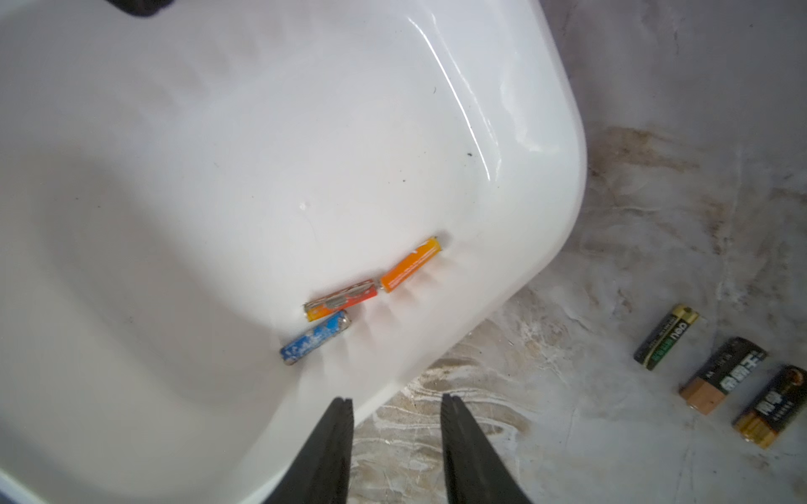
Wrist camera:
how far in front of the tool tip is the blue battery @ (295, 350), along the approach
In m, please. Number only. 0.070
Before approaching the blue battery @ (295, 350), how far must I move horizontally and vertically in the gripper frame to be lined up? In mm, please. left: 66, down: 45
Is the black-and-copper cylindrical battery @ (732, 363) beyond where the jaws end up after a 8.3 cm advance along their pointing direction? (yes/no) no
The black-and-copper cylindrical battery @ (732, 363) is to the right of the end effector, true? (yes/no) yes
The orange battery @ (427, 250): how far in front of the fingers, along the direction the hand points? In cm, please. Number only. 10.0
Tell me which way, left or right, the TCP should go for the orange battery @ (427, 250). right
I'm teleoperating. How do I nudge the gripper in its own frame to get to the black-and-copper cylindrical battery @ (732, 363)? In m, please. right: 0.198, down: 0.043, forward: 0.062
